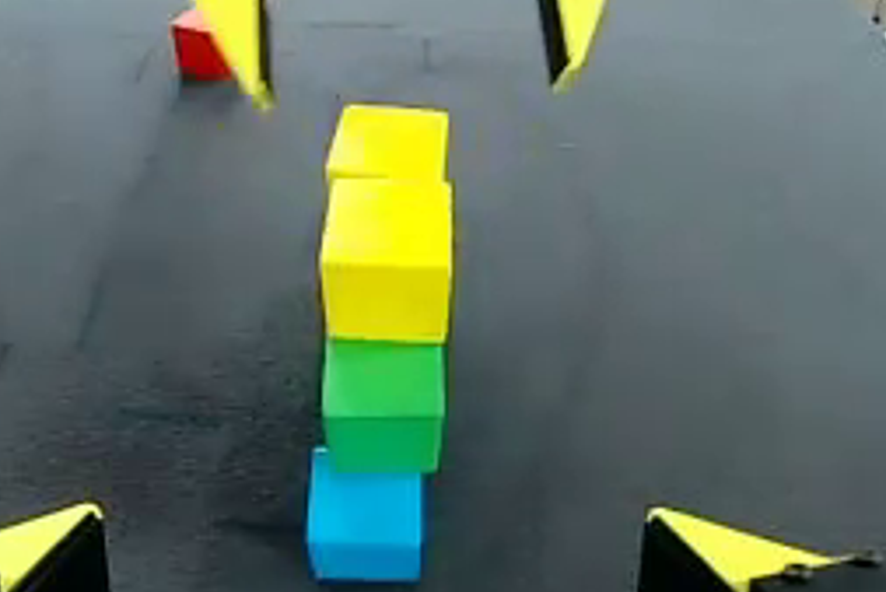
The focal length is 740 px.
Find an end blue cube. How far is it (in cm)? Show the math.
Position in the image: (362, 516)
Opposite edges: (309, 514), (421, 514)
Span in pixels = 421 - 309 = 112 px
Physical span ≈ 3.0 cm
Distance = focal length · physical span / span in pixels = 740 · 3.0 / 112 = 19.8 cm
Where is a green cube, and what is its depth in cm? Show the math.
Position in the image: (379, 390)
Opposite edges: (383, 345), (383, 471)
Span in pixels = 471 - 345 = 126 px
Physical span ≈ 3.4 cm
Distance = focal length · physical span / span in pixels = 740 · 3.4 / 126 = 20.0 cm
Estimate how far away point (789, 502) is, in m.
0.211
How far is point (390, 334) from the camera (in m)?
0.188
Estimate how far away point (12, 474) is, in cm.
22.8
